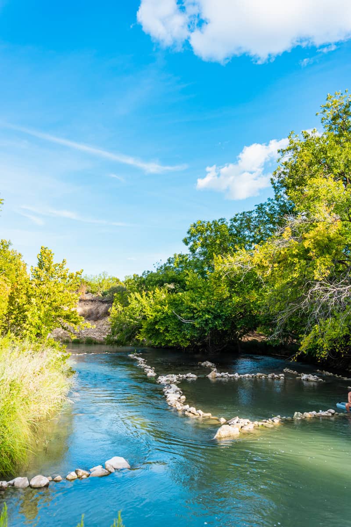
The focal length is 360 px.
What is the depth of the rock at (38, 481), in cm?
662.1
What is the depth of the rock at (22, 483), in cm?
657.8
